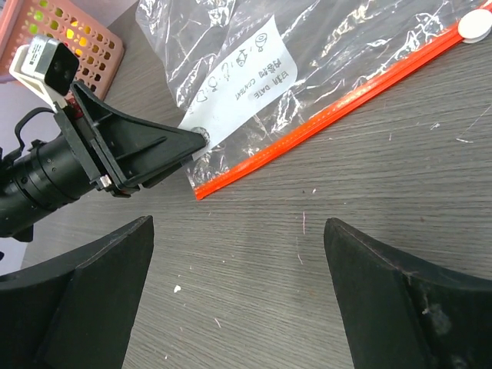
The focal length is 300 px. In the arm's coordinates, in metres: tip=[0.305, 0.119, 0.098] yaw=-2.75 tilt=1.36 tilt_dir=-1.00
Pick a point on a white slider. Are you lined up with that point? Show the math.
White slider: pixel (474, 28)
Where the gripper would land, going straight down: (320, 251)
Error right in the picture ≈ 0.119 m
Error up in the picture ≈ 0.109 m
Picture right, in the arm's axes = (cos(yaw), sin(yaw)) = (cos(-2.75), sin(-2.75)) = (-0.924, -0.382)
Picture up, in the arm's axes = (-sin(yaw), cos(yaw)) = (0.382, -0.924)
Move = error right × picture right + error up × picture up = 0.119 × (-0.924, -0.382) + 0.109 × (0.382, -0.924) = (-0.068, -0.146) m
Goal = tip + move = (0.305, 0.119) + (-0.068, -0.146) = (0.237, -0.027) m
Length of the move = √((-0.068)² + (-0.146)²) = 0.161 m
Lined up (within 0.02 m)? 0.161 ≥ 0.02, so no
